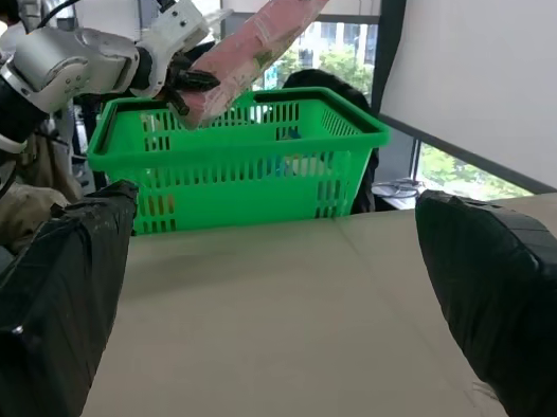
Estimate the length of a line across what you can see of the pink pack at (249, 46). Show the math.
True size ≈ 6.4 cm
Edge pixels: (235, 31), (268, 66)
Size in pixels = √((268 - 235)² + (66 - 31)²) = 48 px
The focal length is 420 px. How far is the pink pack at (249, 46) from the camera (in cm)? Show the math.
Depth = focal length × true size / size in pixels = 420 × 6.4 / 48 = 56.0 cm
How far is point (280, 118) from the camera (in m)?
0.772
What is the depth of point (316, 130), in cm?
76.1
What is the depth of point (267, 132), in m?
0.779
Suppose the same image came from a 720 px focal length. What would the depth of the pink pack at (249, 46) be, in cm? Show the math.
Depth = focal length × true size / size in pixels = 720 × 6.4 / 48 = 96.0 cm
